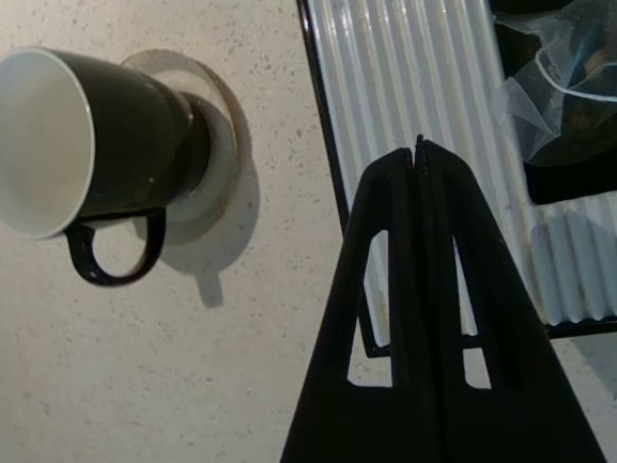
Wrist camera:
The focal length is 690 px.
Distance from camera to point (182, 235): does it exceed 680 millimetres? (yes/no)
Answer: no
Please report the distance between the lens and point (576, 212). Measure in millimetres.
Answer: Depth: 148 millimetres.
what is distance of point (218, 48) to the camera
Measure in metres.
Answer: Somewhere near 0.390 metres.
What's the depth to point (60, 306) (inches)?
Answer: About 18.9 inches.
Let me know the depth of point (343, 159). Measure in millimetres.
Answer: It's about 180 millimetres away.
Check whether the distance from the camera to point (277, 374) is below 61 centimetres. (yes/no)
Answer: yes
